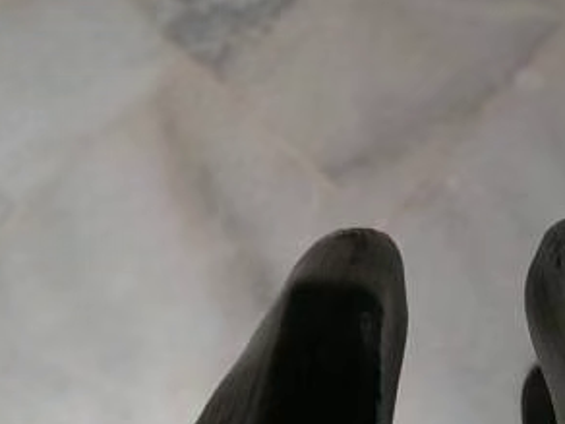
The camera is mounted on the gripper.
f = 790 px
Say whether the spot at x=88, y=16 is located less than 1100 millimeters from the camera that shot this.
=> yes
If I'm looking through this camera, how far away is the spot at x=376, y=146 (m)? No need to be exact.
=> The distance from the camera to the spot at x=376, y=146 is 0.71 meters.
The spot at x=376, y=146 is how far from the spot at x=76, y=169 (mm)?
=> Between the spot at x=76, y=169 and the spot at x=376, y=146, the distance is 310 millimeters.
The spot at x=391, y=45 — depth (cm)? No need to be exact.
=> From the lens, the spot at x=391, y=45 is about 72 centimeters away.
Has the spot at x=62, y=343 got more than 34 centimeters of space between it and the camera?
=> yes
